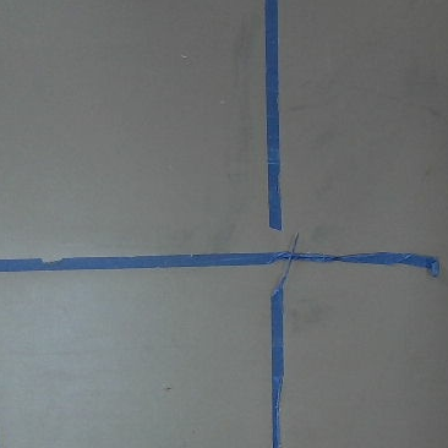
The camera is 45.9 centimeters above the table.
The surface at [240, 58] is 0.0 centimeters above the table.
